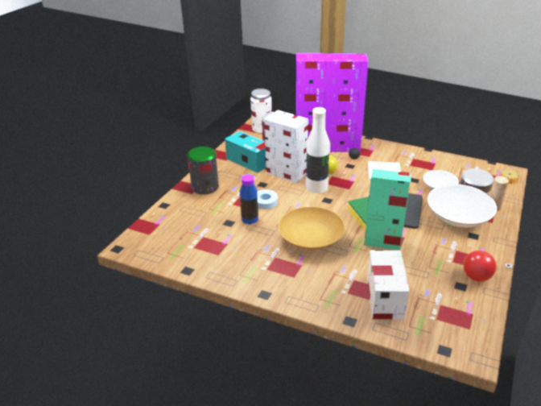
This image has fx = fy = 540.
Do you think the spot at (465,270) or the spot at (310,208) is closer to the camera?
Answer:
The spot at (465,270).
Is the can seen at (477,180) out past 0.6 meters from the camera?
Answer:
Yes.
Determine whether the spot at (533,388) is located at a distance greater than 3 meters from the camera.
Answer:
No.
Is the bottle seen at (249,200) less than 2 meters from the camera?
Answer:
Yes.
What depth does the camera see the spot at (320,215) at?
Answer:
Around 1.35 meters.
